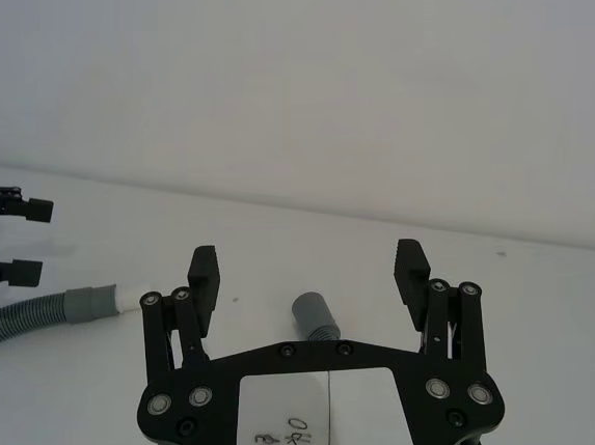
**Tell me how far into the scene the spot at (170, 229) sits, measured from the camera. In inches, please. No need to be exact.**
18

**Tell me the distance between the camera and the spot at (124, 29). In inches, please. No need to be exact.**
16

**At what distance from the camera does the spot at (279, 234) appear in inches? No need to be exact.**
18

**The spot at (70, 392) closer than 20 inches to the lens? Return a boolean.**
true

**Please compare the spot at (91, 401) and the spot at (104, 334) and say which is nearer to the camera.**
spot at (91, 401)

